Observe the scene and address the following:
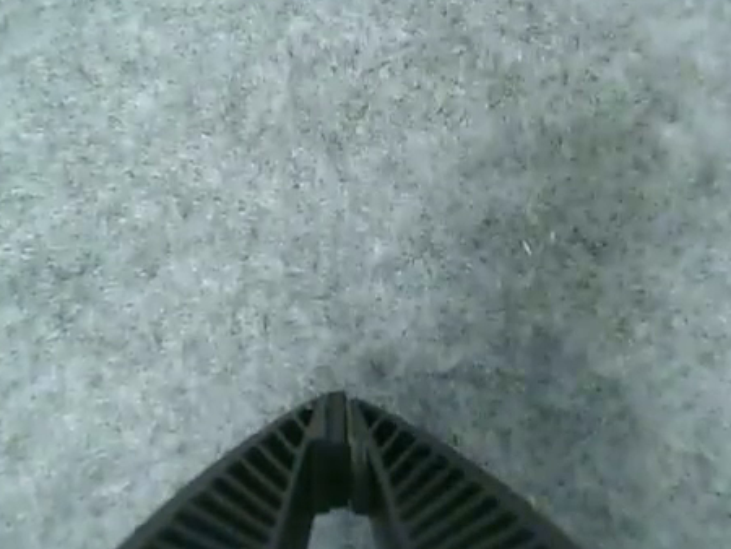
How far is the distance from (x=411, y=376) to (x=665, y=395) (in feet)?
0.17

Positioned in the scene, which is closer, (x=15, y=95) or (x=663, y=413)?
(x=663, y=413)

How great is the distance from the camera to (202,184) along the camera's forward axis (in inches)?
6.52

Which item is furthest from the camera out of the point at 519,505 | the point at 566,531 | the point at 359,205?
the point at 359,205

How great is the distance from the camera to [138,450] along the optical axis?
0.15 metres

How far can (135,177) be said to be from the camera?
16.6 cm

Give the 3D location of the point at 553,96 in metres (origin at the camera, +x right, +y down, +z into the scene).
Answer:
(0.044, -0.042, 0.172)

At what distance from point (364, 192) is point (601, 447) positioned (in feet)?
0.24

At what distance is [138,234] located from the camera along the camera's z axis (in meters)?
0.16

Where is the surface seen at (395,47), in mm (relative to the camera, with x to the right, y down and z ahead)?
(7, -54, 176)

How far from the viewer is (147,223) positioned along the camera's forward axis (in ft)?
0.53

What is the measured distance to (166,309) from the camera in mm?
157

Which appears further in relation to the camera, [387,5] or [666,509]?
[387,5]

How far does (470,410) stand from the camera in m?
0.15

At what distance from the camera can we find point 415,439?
0.375 feet

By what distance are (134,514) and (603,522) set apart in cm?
9.2

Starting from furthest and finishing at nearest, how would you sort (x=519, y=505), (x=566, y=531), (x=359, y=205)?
(x=359, y=205), (x=566, y=531), (x=519, y=505)

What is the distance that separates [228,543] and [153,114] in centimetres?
10.9

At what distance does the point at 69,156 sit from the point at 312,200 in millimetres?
55

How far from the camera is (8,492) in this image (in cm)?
14.5

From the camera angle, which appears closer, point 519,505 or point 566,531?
point 519,505

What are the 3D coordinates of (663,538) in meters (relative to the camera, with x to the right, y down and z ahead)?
(0.059, 0.052, 0.142)

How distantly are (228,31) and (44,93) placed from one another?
44 mm
